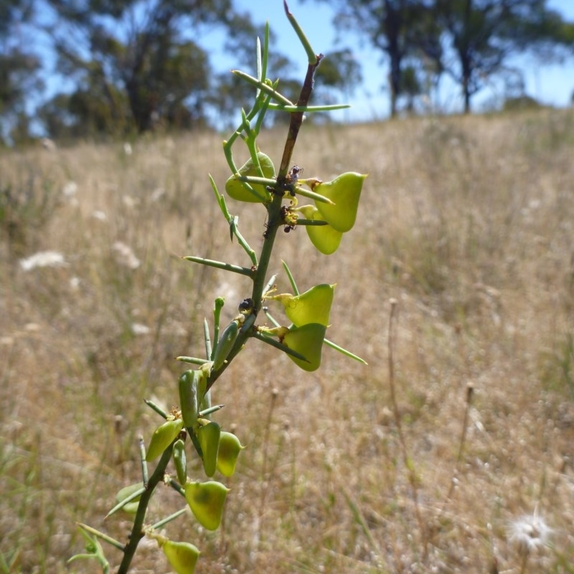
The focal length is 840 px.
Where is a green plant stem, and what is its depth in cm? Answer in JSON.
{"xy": [270, 220], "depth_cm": 16.0}
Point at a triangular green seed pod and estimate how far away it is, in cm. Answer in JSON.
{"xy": [308, 305], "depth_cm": 16.4}
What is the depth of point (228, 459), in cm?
16.2
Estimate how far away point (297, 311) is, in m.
0.17
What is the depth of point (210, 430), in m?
0.15
